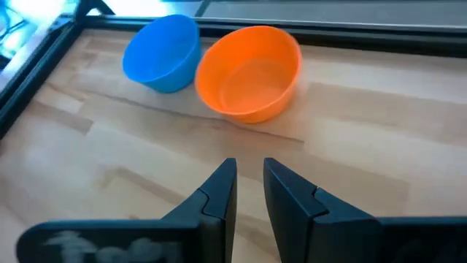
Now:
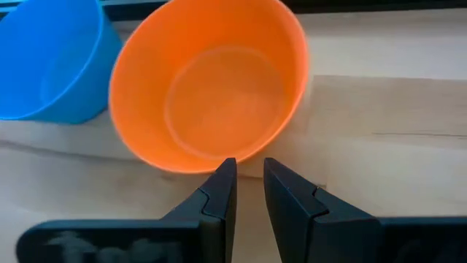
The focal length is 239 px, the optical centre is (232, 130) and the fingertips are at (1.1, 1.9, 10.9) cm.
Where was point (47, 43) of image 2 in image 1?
[162, 43]
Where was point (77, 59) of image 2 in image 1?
[175, 56]
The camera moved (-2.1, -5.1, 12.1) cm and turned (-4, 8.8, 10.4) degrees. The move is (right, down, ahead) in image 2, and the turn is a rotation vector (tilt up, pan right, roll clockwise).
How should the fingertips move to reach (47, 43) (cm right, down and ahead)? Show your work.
In image 1: (162, 43)
Lens distortion: small
Corrected for the turn = (162, 43) rotated by (4, -8.8, -10.4) degrees = (99, 36)
Shift in x = 99 - 47 = 52 px
Pixels from centre = 99 - 232 = -133 px
Depth = (focal length * move right - pixels from centre * move ahead) / shift = (239 * (-2.1) - (-133) * 12.1) / 52 = (-501.9 - (-1609.3)) / 52 = 1107.4 / 52 = 21.3 cm
Right of the camera ~ -16.8 cm
Down from the camera ~ -7.9 cm
From the fingertips = (right, down, depth) - fingertips = (-16.8, -7.9, 21.3) - (1.1, 1.9, 10.9) = (-17.9, -9.8, 10.4) cm
Between the fingers? no
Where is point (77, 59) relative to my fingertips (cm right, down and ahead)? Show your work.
In image 1: (175, 56)
Lens distortion: small
Corrected for the turn = (175, 56) rotated by (4, -8.8, -10.4) degrees = (117, 49)
Shift in x = 117 - 77 = 40 px
Pixels from centre = 117 - 232 = -115 px
Depth = (focal length * move right - pixels from centre * move ahead) / shift = (239 * (-2.1) - (-115) * 12.1) / 40 = (-501.9 - (-1391.5)) / 40 = 889.6 / 40 = 22.2 cm
Right of the camera ~ -14.6 cm
Down from the camera ~ -6.7 cm
From the fingertips = (right, down, depth) - fingertips = (-14.6, -6.7, 22.2) - (1.1, 1.9, 10.9) = (-15.7, -8.6, 11.3) cm
Between the fingers? no
